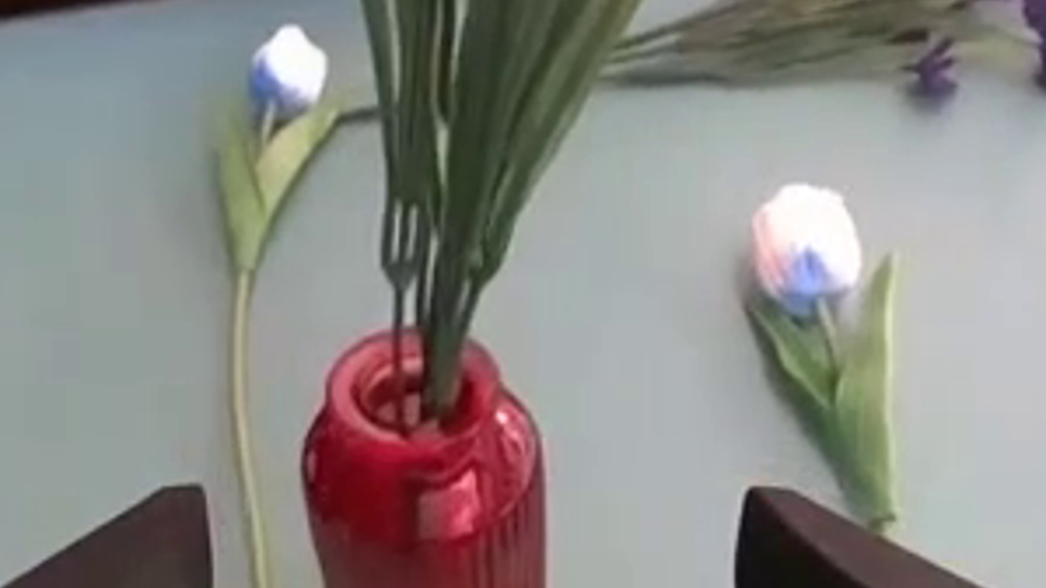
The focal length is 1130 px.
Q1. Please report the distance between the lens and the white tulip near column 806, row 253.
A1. approximately 39.4 centimetres

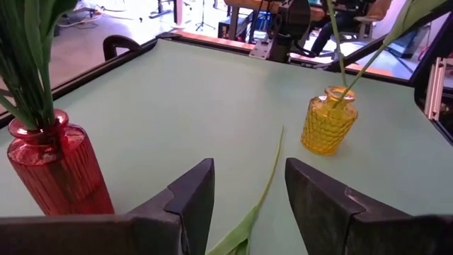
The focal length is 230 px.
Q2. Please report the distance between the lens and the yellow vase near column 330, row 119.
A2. approximately 33.2 centimetres

